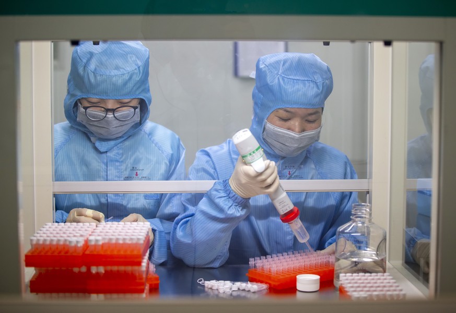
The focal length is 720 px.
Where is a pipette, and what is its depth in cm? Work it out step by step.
Location: (279, 194)
Opposite edges: (238, 131), (312, 251)
Apparent size = √((312 − 238)² + (251 − 131)²) = 141 px
Real size ≈ 29.0 cm
Depth = focal length × real size / apparent size = 720 × 29.0 / 141 = 148.1 cm
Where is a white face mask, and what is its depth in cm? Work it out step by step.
Location: (107, 124)
Opposite edges: (78, 121), (138, 122)
Apparent size = √((138 − 78)² + (122 − 121)²) = 60 px
Real size ≈ 13.9 cm
Depth = focal length × real size / apparent size = 720 × 13.9 / 60 = 166.8 cm
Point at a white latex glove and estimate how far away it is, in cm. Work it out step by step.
Location: (254, 179)
Opposite edges: (229, 181), (278, 178)
Apparent size = √((278 − 229)² + (181 − 178)²) = 49 px
Real size ≈ 10.4 cm
Depth = focal length × real size / apparent size = 720 × 10.4 / 49 = 152.8 cm
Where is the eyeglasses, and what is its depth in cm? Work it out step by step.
Location: (104, 111)
Opposite edges: (81, 107), (135, 112)
Apparent size = √((135 − 81)² + (112 − 107)²) = 54 px
Real size ≈ 12.5 cm
Depth = focal length × real size / apparent size = 720 × 12.5 / 54 = 166.7 cm
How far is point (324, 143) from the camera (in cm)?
172.0
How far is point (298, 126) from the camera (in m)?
1.650
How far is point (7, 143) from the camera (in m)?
1.209
